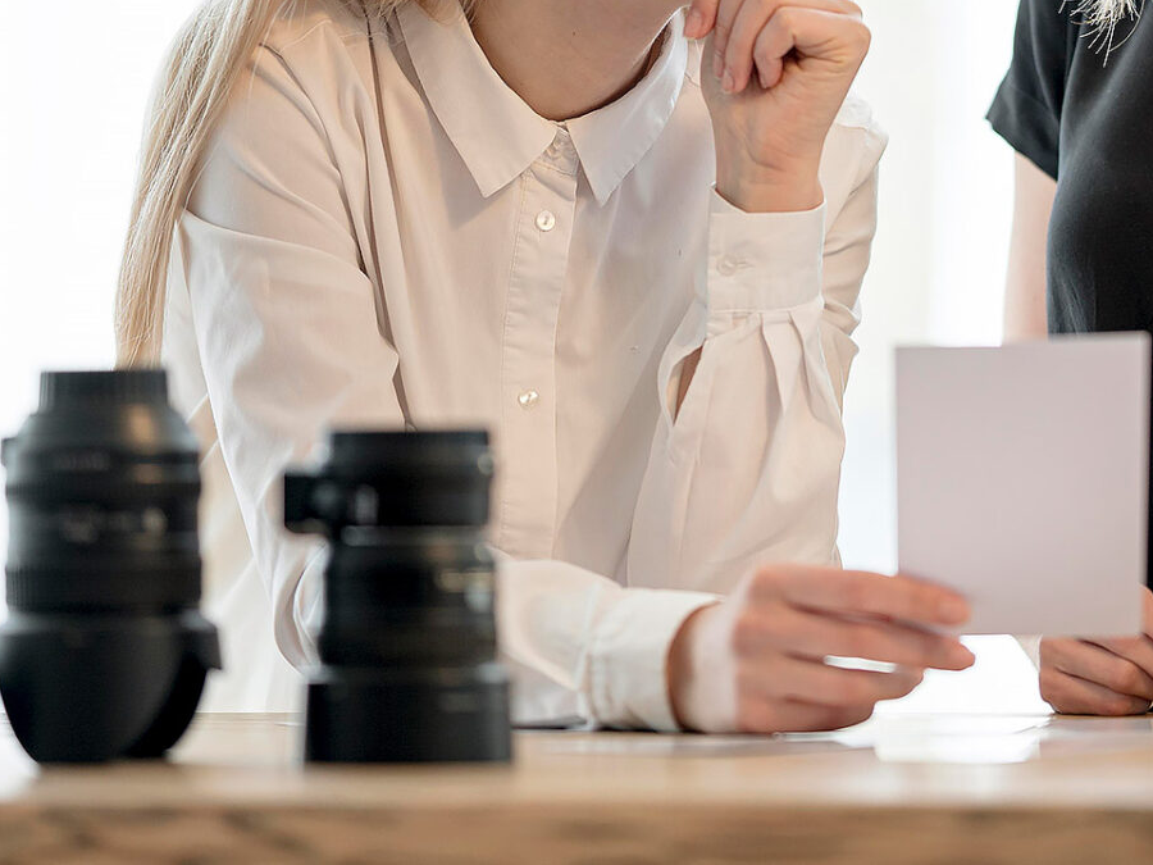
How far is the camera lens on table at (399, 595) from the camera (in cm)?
187.5
